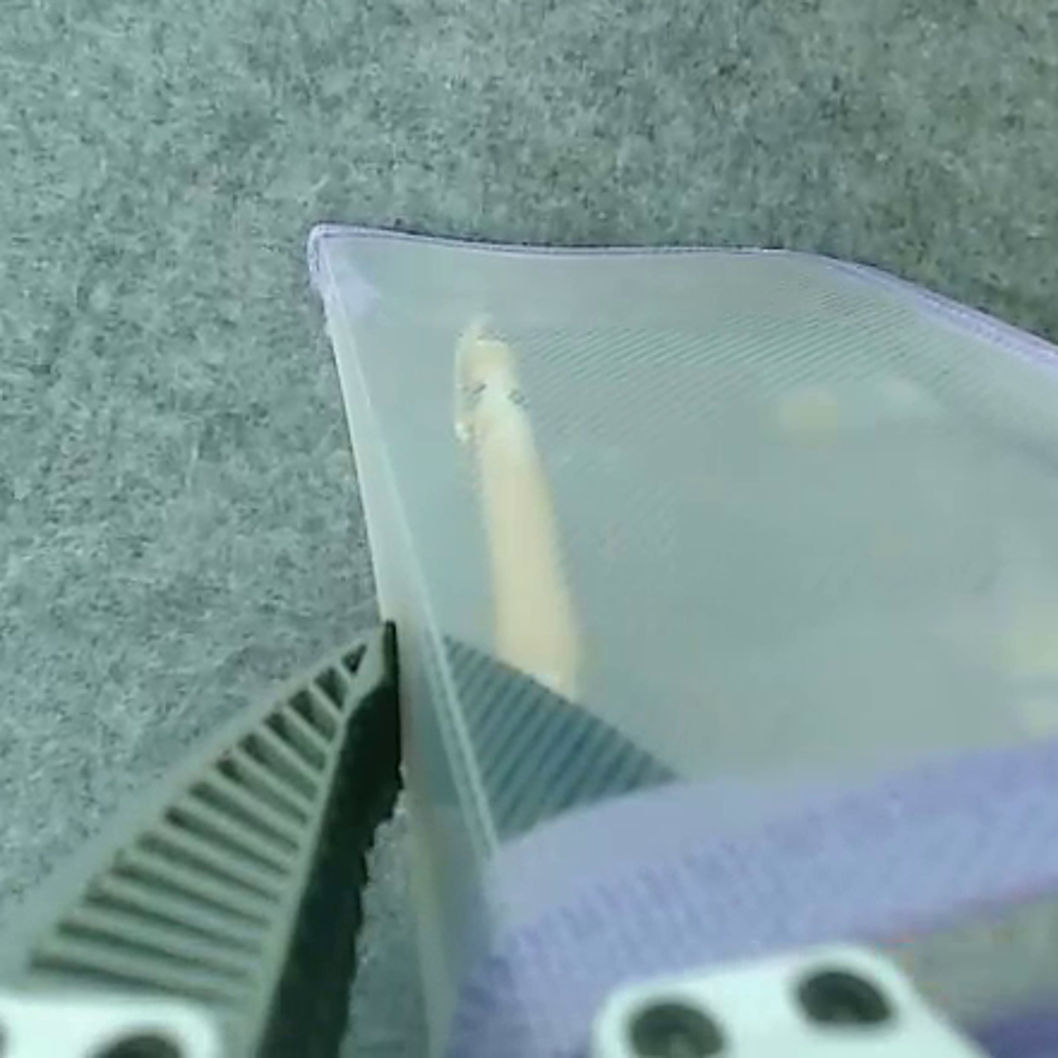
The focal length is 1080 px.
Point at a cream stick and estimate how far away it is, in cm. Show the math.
Position in the image: (519, 507)
Edge pixels: (483, 518), (551, 506)
Apparent span = sqrt((551 - 483)**2 + (518 - 506)**2) = 69 px
Physical span ~ 1.2 cm
Distance = focal length * physical span / apparent span = 1080 * 1.2 / 69 = 18.8 cm
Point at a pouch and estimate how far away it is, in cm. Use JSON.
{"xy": [804, 531], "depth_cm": 18.5}
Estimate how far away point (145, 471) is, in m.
0.251
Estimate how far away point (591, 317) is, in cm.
19.6
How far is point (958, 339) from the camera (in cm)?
24.0
